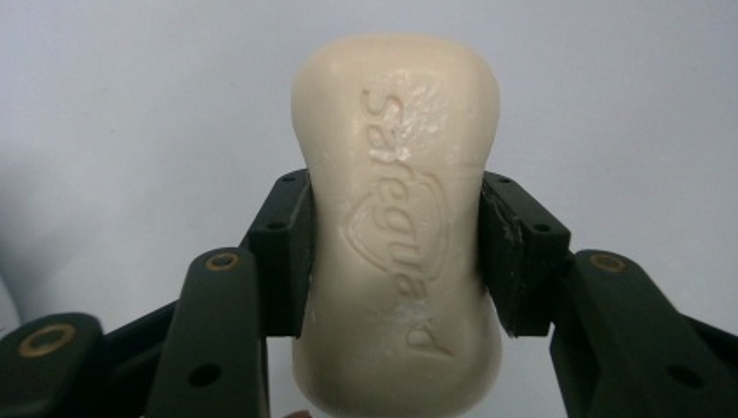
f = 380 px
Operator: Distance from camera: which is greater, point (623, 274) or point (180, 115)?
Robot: Point (180, 115), it's more distant.
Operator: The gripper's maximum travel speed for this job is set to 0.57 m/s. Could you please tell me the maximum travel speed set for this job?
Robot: The maximum travel speed is set to 0.57 m/s.
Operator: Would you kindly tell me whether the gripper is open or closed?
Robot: The gripper is closed on an object held between its jaws.
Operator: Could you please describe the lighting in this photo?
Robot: Dim and soft, with slight glare
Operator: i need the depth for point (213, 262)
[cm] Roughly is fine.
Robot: I'd estimate 8 centimeters.
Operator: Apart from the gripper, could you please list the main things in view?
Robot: A beige Safeguard soap bar, a pale surface
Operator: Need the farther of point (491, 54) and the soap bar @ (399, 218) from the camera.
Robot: I think point (491, 54).
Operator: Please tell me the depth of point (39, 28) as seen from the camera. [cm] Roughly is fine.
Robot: About 19 centimeters.
